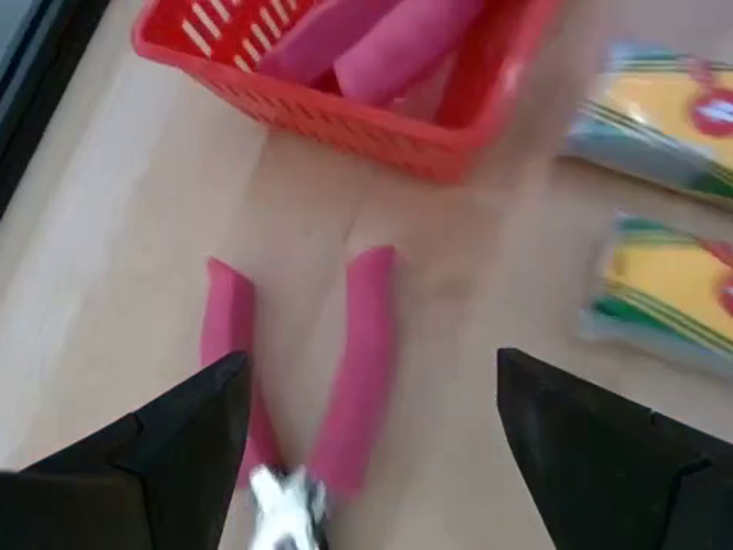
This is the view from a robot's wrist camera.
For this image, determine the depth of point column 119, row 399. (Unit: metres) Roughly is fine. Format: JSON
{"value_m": 0.18}
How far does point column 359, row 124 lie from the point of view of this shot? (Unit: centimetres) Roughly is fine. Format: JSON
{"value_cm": 13}
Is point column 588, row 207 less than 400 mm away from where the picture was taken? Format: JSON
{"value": true}
